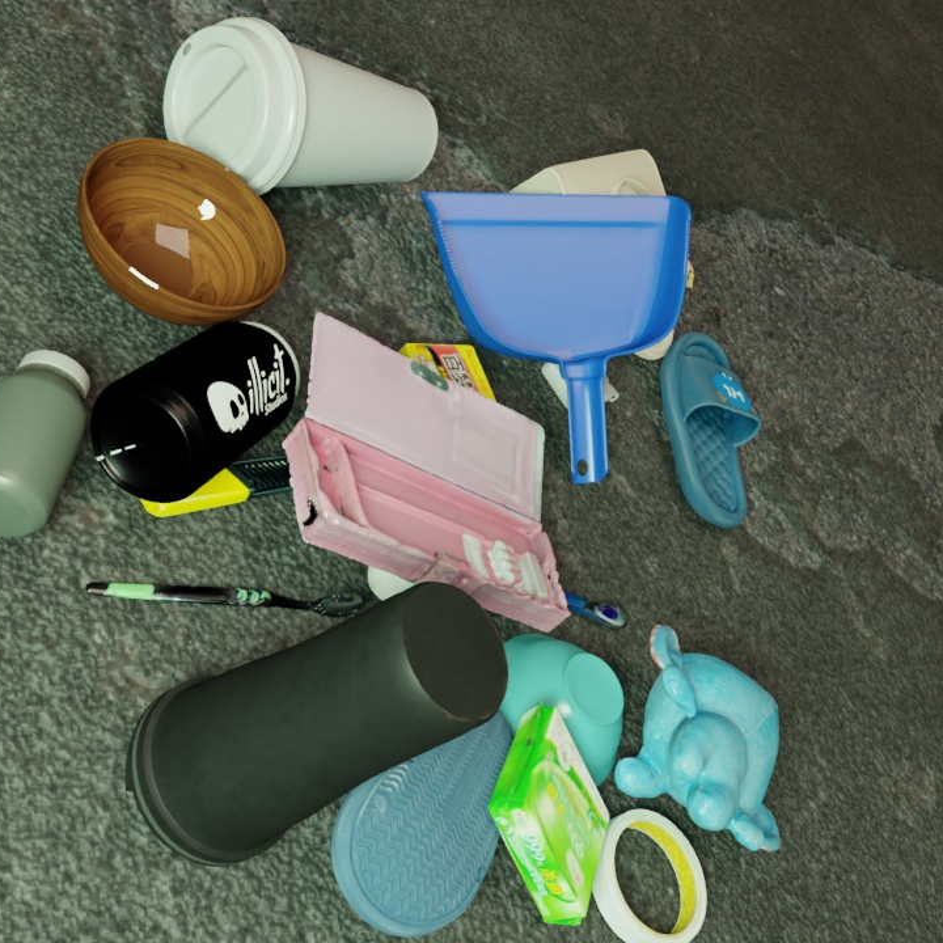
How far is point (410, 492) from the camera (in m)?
0.82
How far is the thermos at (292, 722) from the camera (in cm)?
62.8
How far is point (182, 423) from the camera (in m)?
0.72
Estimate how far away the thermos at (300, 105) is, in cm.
97.0
